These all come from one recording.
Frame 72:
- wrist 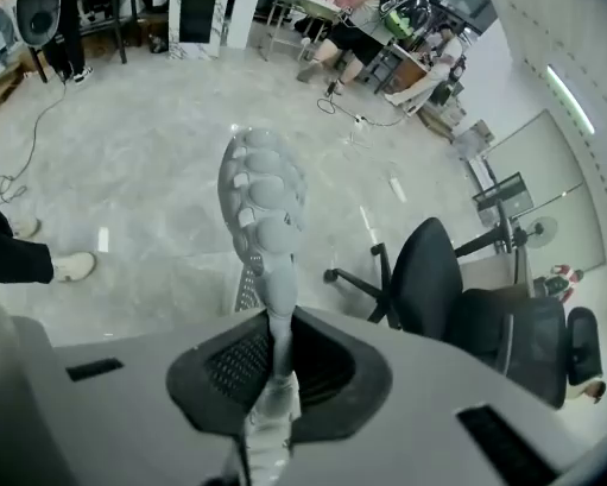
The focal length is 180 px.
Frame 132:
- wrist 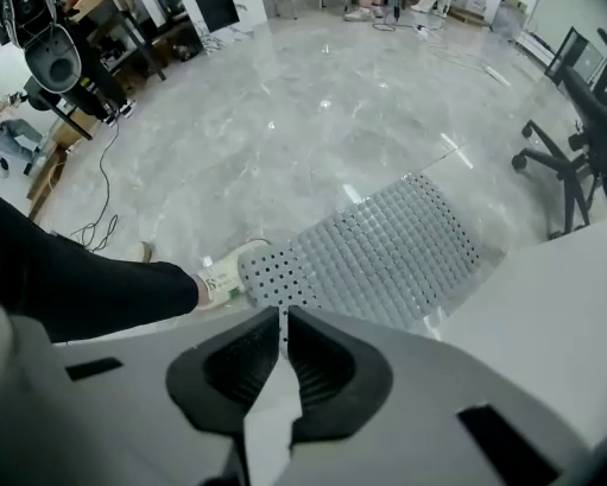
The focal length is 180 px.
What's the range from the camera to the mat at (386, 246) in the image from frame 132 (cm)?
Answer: That's 47.5 centimeters.
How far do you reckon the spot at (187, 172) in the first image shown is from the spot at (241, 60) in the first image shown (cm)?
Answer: Just about 149.1 centimeters.
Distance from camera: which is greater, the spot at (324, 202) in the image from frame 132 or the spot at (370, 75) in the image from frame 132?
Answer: It would be the spot at (370, 75) in the image from frame 132.
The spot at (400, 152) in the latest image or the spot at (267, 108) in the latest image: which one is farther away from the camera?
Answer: I'd go with the spot at (267, 108) in the latest image.
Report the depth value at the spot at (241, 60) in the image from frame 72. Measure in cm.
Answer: 115.3 centimeters, roughly.
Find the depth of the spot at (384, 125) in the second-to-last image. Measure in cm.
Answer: The camera is 178.9 centimeters from the spot at (384, 125) in the second-to-last image.
